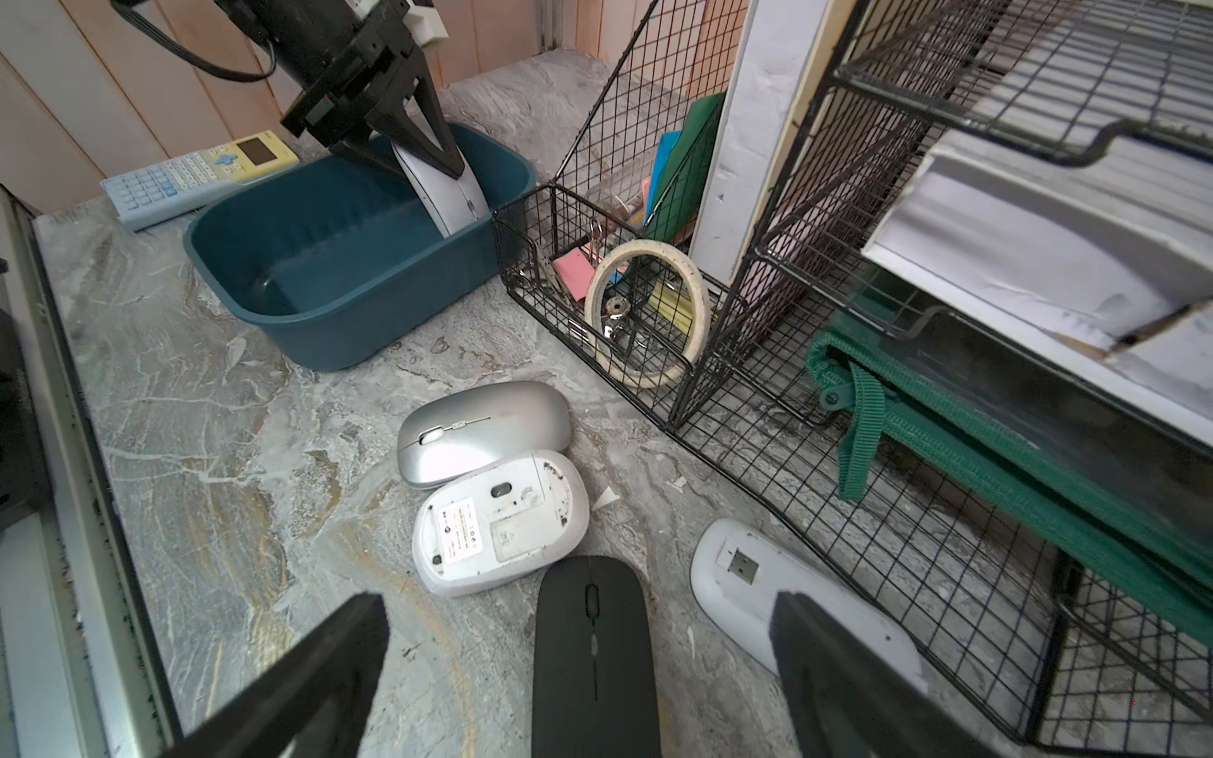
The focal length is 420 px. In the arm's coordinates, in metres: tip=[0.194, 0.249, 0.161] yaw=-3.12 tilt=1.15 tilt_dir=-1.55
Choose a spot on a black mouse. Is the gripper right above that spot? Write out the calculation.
Black mouse: at (596, 688)
Where the gripper would land: (580, 682)
Error right in the image ≈ 0.007 m
Error up in the image ≈ -0.002 m
Image right, in the arm's axes = (cos(yaw), sin(yaw)) = (cos(-3.12), sin(-3.12)) = (-1.000, -0.022)
Image up, in the arm's axes = (-sin(yaw), cos(yaw)) = (0.022, -1.000)
Move = error right × image right + error up × image up = 0.007 × (-1.000, -0.022) + (-0.002) × (0.022, -1.000) = (-0.007, 0.002) m
New position = tip + move = (0.194, 0.249) + (-0.007, 0.002) = (0.187, 0.251) m
Length of the move = √((-0.007)² + 0.002²) = 0.007 m
Lined up (within 0.02 m)? 0.007 < 0.02, so yes
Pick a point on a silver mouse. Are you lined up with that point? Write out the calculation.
Silver mouse: at (494, 422)
Where the gripper would land: (580, 682)
Error right in the image ≈ -0.057 m
Error up in the image ≈ 0.127 m
Image right, in the arm's axes = (cos(yaw), sin(yaw)) = (cos(-3.12), sin(-3.12)) = (-1.000, -0.022)
Image up, in the arm's axes = (-sin(yaw), cos(yaw)) = (0.022, -1.000)
Move = error right × image right + error up × image up = -0.057 × (-1.000, -0.022) + 0.127 × (0.022, -1.000) = (0.060, -0.126) m
New position = tip + move = (0.194, 0.249) + (0.060, -0.126) = (0.254, 0.123) m
Length of the move = √(0.060² + (-0.126)²) = 0.140 m
Lined up (within 0.02 m)? 0.140 ≥ 0.02, so no
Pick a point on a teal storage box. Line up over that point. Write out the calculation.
Teal storage box: at (322, 254)
Where the gripper would land: (580, 682)
Error right in the image ≈ -0.239 m
Error up in the image ≈ 0.296 m
Image right, in the arm's axes = (cos(yaw), sin(yaw)) = (cos(-3.12), sin(-3.12)) = (-1.000, -0.022)
Image up, in the arm's axes = (-sin(yaw), cos(yaw)) = (0.022, -1.000)
Move = error right × image right + error up × image up = -0.239 × (-1.000, -0.022) + 0.296 × (0.022, -1.000) = (0.246, -0.291) m
New position = tip + move = (0.194, 0.249) + (0.246, -0.291) = (0.440, -0.042) m
Length of the move = √(0.246² + (-0.291)²) = 0.381 m
Lined up before the move (within 0.02 m)? 0.381 ≥ 0.02, so no
